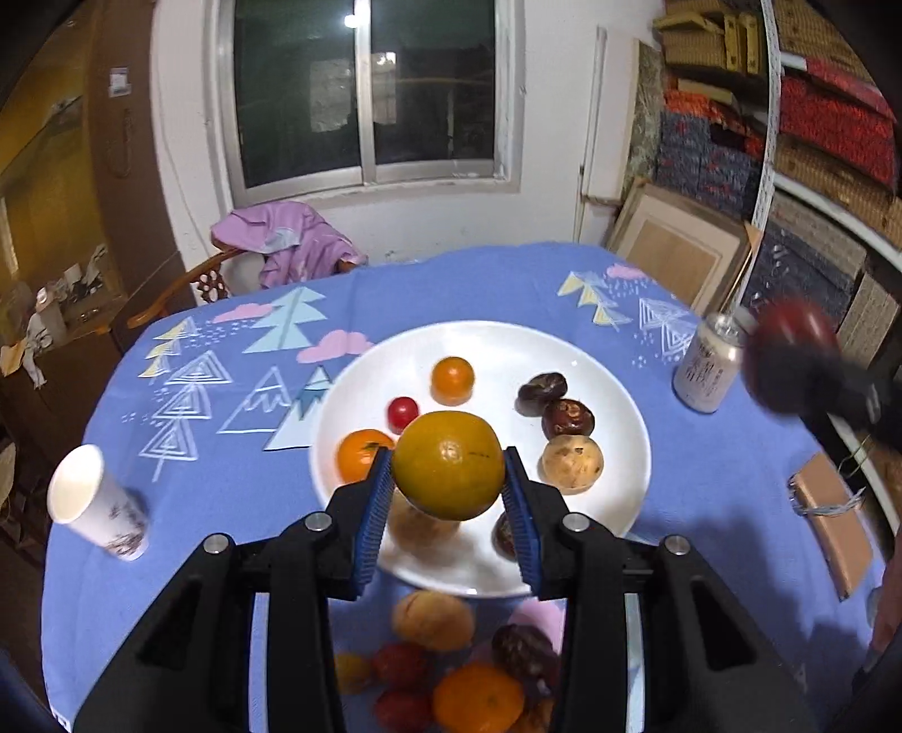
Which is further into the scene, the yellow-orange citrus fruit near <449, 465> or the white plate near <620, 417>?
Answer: the white plate
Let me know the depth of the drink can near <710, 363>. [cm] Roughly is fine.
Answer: 26 cm
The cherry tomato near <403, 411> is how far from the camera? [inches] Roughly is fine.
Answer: 11 in
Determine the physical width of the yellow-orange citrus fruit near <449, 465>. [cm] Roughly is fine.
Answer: 3 cm
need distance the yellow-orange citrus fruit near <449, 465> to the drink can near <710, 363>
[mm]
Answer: 305 mm
